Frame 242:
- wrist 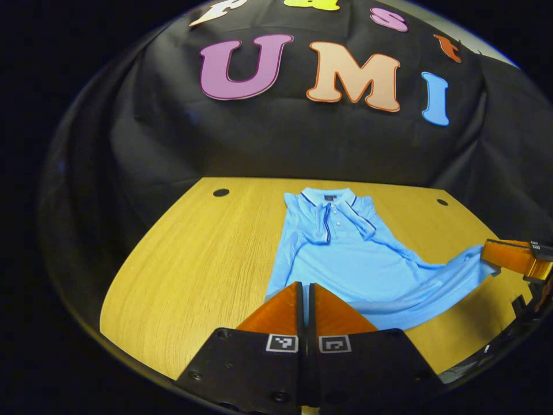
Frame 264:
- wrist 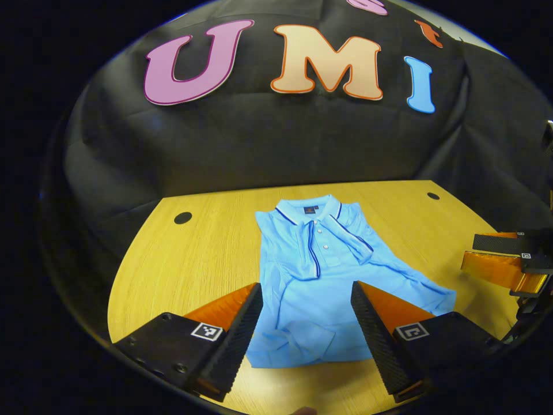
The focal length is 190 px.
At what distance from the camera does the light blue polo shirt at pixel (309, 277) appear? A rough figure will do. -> From the lens, the light blue polo shirt at pixel (309, 277) is about 28 cm away.
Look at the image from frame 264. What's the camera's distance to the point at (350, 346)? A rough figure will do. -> The distance between the lens and the point at (350, 346) is 17 cm.
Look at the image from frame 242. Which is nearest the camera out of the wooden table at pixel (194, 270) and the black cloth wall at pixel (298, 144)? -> Between the wooden table at pixel (194, 270) and the black cloth wall at pixel (298, 144), the lens is nearest to the wooden table.
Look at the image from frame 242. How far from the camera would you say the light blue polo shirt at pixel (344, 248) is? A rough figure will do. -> From the lens, the light blue polo shirt at pixel (344, 248) is about 35 cm away.
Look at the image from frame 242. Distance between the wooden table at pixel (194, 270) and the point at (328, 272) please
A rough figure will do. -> The 3D distance between the wooden table at pixel (194, 270) and the point at (328, 272) comes to 25 cm.
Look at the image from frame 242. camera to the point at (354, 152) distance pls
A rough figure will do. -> The point at (354, 152) appears at a camera distance of 57 cm.
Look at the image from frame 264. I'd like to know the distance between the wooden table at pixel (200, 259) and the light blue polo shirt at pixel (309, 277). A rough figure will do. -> The straight-line distance between the wooden table at pixel (200, 259) and the light blue polo shirt at pixel (309, 277) is 22 cm.
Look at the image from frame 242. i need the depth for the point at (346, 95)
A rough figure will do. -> Relative to the camera, the point at (346, 95) sits at a depth of 45 cm.
